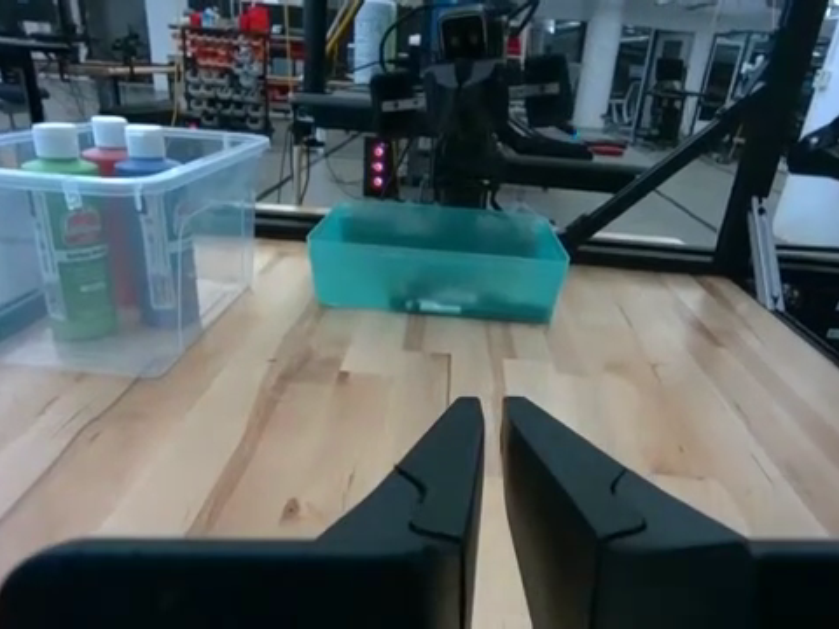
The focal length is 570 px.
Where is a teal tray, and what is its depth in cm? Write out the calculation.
Pixel: (408, 259)
Endpoints: (311, 250), (565, 271)
Span in pixels = sqrt((565 - 311)^2 + (271 - 250)^2) = 255 px
True span ≈ 24.3 cm
Depth = focal length * true span / span in pixels = 570 * 24.3 / 255 = 54.3 cm
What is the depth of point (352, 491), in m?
0.326
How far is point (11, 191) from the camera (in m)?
0.338
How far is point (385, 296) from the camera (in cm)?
56.0
